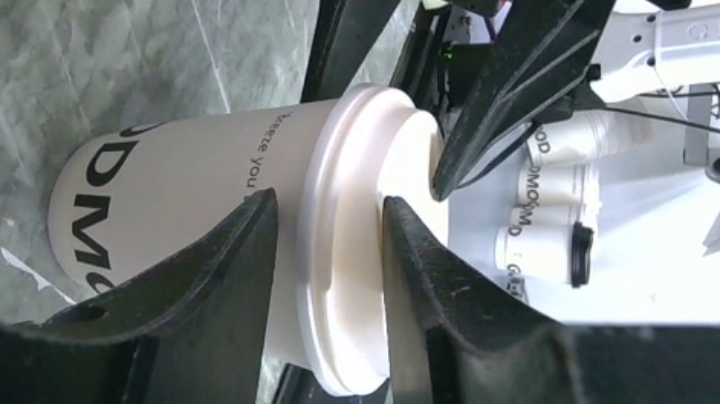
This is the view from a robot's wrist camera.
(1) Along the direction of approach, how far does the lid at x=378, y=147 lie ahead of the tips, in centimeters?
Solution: Approximately 1.9 cm.
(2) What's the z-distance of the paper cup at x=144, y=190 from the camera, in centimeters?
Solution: Approximately 18.4 cm.
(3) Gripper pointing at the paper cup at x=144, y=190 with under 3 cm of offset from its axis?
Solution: No.
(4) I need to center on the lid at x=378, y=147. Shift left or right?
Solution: Right.
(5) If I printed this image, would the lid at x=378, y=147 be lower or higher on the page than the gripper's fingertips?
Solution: Higher.
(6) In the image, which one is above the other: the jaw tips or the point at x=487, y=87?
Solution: The point at x=487, y=87.
